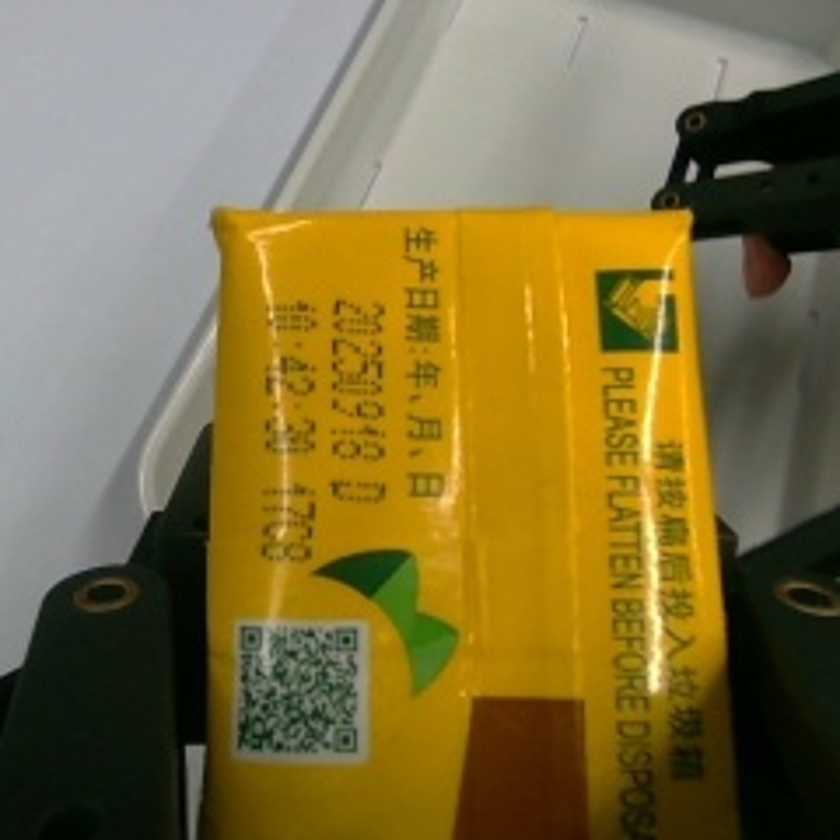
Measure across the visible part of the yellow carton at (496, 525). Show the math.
Real size ≈ 4.7 cm
Opposite edges: (211, 525), (712, 525)
Apparent size = 712 − 211 = 501 px
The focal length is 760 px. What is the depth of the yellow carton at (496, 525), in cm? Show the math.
Distance = focal length × real size ÷ apparent size = 760 × 4.7 ÷ 501 = 7.1 cm
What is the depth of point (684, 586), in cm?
7.0
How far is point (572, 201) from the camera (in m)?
0.299
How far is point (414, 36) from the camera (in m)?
0.314
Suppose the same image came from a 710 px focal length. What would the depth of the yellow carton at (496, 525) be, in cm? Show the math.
Distance = focal length × real size ÷ apparent size = 710 × 4.7 ÷ 501 = 6.7 cm
